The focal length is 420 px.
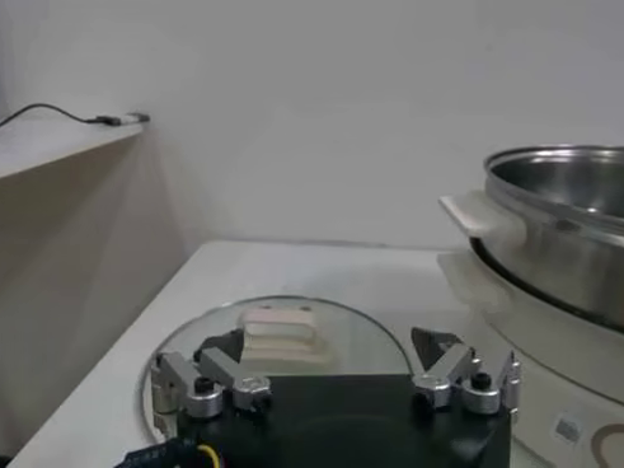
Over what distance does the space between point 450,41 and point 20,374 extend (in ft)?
3.825

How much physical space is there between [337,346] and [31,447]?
1.010 ft

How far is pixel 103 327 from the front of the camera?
90.6cm

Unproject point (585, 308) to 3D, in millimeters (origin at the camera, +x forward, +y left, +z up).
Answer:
(280, -182, -50)

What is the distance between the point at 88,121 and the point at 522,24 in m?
0.699

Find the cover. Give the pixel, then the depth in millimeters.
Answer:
[280,337], 438 millimeters

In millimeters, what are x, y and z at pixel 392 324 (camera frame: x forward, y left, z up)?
(531, -101, -115)

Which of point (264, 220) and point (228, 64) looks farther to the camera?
point (264, 220)

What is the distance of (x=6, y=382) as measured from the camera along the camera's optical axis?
3.300 ft

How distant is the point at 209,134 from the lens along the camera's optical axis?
0.733m

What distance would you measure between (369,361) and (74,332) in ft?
2.487

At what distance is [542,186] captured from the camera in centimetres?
46.5

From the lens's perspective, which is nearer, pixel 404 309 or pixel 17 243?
pixel 404 309

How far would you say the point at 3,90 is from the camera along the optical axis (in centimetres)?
75.6

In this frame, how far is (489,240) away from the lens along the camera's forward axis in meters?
0.328

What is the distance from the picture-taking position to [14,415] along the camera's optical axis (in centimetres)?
104.3

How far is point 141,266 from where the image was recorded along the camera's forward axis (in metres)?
0.841

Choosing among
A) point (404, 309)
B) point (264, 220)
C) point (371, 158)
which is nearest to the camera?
point (404, 309)
